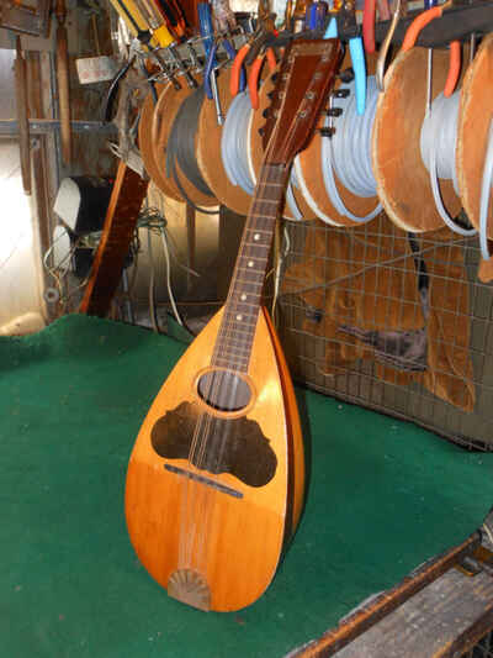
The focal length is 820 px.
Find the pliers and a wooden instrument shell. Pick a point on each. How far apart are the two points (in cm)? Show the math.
Pliers: at (255, 61), depth: about 93.6 cm
Wooden instrument shell: at (232, 515), depth: about 79.3 cm
Difference in the image plane: about 48.7 cm
Depth difference = 93.6 - 79.3 = 14.3 cm
Distance = sqrt(difference in the image plane^2 + depth difference^2) = sqrt(48.7^2 + 14.3^2) = 50.8 cm
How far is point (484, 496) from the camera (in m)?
1.029
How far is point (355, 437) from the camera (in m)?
1.187
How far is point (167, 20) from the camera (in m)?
1.042
